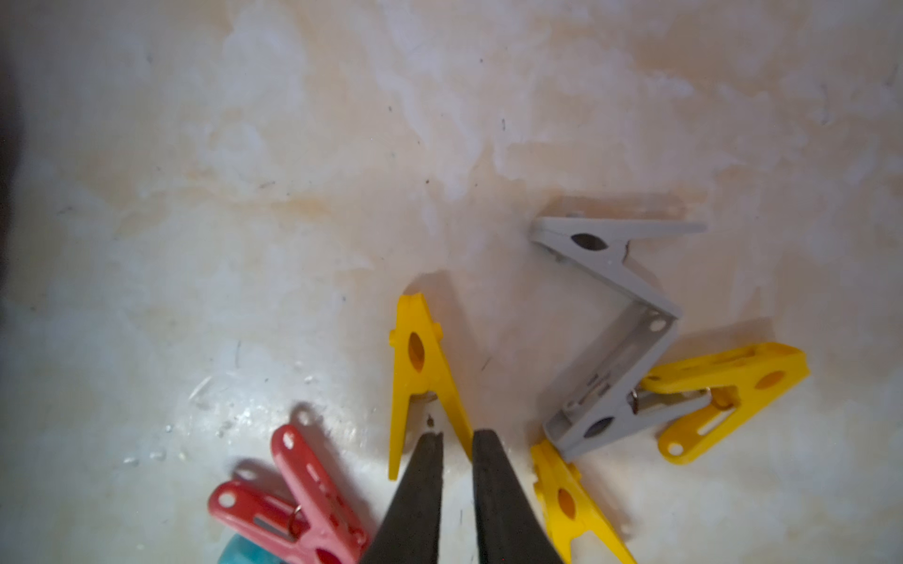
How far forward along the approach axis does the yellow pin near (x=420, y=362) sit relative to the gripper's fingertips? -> 1.7 centimeters.
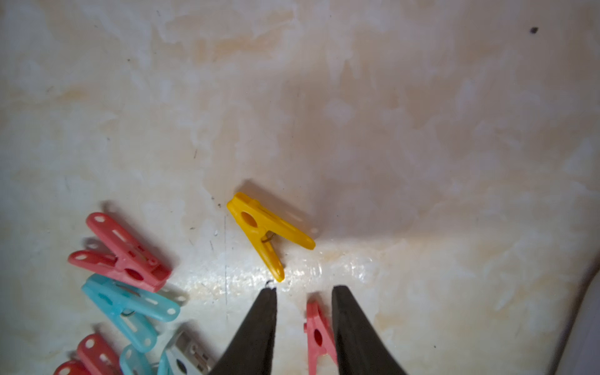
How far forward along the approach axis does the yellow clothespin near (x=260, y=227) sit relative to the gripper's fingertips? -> 3.8 centimeters.
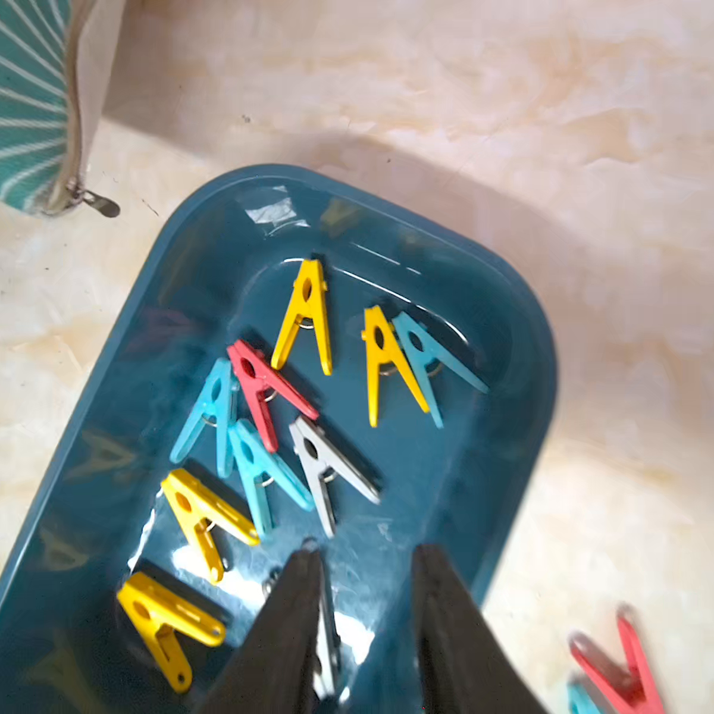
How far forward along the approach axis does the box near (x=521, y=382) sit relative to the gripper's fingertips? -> 8.7 centimeters.
